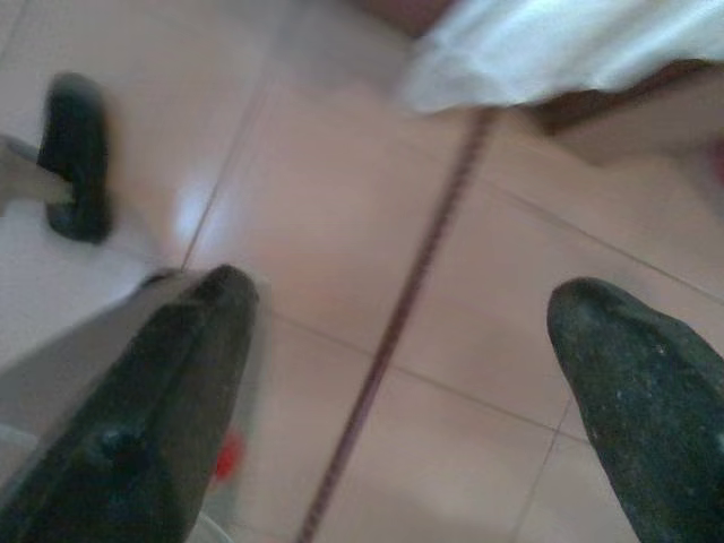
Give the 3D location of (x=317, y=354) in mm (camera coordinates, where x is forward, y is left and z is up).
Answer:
(643, 64, -127)

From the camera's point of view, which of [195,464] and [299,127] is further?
[299,127]

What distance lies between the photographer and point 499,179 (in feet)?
2.08

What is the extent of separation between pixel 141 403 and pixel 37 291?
653 millimetres

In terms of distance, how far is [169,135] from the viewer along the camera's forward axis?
1.957ft

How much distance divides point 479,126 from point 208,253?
405mm

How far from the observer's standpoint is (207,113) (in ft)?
1.96

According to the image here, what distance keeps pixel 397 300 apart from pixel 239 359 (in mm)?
556

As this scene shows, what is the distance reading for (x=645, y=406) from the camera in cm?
6.9

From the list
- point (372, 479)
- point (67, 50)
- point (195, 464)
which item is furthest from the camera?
point (372, 479)

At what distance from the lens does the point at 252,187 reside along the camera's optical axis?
61.4 cm

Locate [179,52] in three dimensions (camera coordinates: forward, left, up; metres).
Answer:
(0.578, 0.233, 0.270)

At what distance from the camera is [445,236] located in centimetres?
63.9

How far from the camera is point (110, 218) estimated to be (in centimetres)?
59.1

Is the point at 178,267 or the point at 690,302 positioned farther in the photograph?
the point at 690,302

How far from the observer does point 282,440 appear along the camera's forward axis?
648mm

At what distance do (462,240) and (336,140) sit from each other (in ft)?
0.72

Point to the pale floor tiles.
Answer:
[339,227]
